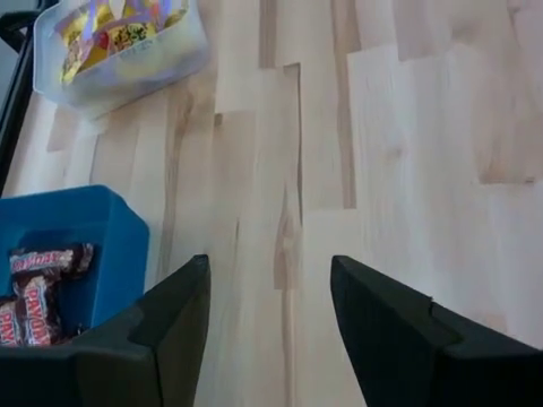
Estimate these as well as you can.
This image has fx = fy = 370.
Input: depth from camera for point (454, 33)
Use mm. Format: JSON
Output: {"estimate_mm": 330}
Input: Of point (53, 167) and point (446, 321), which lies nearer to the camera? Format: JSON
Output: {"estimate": "point (446, 321)"}
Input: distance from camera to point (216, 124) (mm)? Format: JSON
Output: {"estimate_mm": 362}
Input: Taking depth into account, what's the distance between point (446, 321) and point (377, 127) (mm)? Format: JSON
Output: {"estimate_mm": 268}
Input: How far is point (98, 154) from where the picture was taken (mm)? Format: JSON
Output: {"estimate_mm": 390}
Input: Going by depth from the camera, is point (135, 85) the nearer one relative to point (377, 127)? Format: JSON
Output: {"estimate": false}
